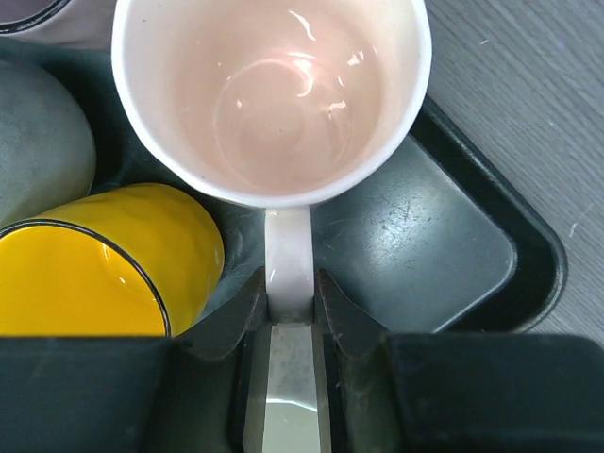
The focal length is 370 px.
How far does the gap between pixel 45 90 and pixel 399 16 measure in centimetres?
16.0

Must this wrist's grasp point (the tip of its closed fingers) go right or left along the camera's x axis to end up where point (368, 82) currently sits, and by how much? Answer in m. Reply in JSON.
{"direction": "right", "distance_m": 0.028}

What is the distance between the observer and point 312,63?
0.145m

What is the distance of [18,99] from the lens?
156mm

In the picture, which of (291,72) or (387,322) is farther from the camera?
(387,322)

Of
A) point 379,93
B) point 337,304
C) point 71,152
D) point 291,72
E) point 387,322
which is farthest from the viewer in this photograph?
point 387,322

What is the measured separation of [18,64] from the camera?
17.0 cm

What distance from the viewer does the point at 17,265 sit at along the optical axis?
158 mm

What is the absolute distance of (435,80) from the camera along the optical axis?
18.2cm

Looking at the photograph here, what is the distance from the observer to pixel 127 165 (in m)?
0.217

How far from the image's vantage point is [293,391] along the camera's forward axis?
0.162 metres

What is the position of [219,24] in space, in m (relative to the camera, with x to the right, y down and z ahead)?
(-0.027, -0.072, 0.128)

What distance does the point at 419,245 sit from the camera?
21.0cm

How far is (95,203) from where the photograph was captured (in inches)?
6.24

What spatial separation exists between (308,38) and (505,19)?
10.0cm

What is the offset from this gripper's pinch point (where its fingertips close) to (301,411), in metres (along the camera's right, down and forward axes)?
(0.004, 0.060, 0.009)

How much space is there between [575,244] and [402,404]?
220 mm

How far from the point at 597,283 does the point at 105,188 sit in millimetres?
290

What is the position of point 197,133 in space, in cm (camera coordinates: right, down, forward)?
(-3.6, -3.5, 13.3)

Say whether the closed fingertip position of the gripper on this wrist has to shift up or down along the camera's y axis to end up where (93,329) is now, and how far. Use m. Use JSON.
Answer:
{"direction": "down", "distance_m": 0.032}

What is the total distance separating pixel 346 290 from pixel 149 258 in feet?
0.393

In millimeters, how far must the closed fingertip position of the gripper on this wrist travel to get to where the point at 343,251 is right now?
74

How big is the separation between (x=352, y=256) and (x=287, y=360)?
74mm

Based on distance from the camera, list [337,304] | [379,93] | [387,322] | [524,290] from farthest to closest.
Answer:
[387,322], [524,290], [379,93], [337,304]

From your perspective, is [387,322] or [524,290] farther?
[387,322]

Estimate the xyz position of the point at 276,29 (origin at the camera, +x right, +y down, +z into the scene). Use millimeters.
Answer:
(-7, -74, 136)

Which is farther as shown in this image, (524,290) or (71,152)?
(524,290)
